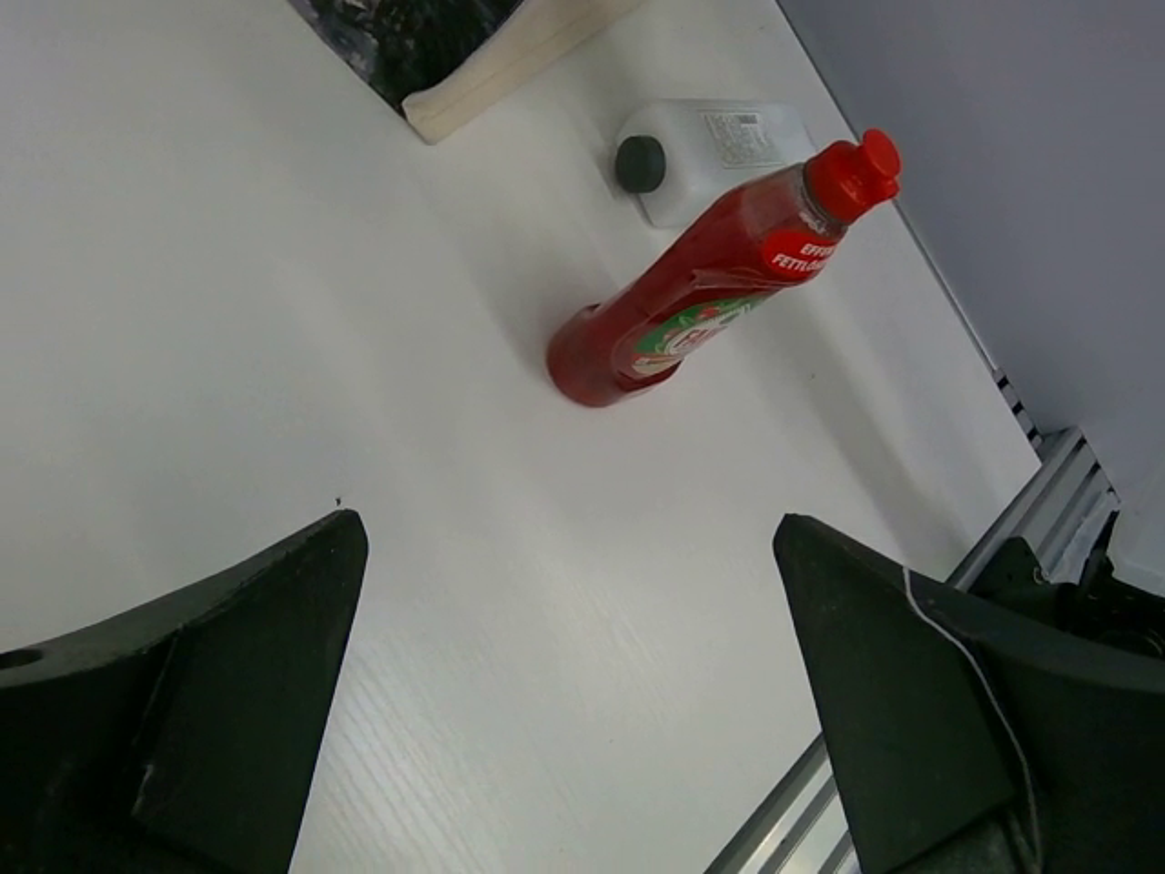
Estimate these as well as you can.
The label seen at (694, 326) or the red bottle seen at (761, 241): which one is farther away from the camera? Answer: The label
